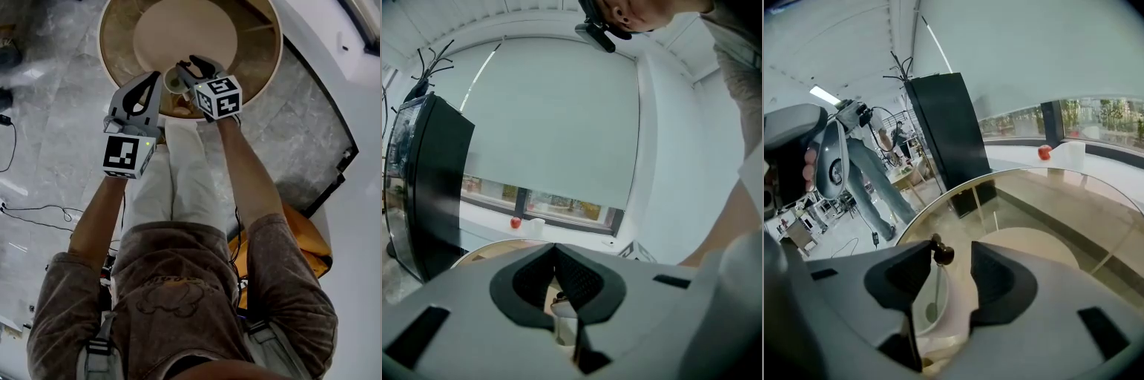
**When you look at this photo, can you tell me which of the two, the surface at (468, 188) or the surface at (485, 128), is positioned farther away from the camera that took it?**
the surface at (468, 188)

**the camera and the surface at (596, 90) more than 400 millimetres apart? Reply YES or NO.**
YES

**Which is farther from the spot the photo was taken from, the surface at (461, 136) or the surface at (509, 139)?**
the surface at (509, 139)

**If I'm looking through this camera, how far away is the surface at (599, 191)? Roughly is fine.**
about 913 millimetres

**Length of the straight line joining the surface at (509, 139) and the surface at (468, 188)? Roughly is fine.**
about 796 millimetres

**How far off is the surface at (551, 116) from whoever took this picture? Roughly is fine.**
about 796 millimetres

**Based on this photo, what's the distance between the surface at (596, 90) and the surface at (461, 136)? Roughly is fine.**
about 1145 millimetres

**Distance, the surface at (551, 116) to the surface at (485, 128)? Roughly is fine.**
about 579 millimetres

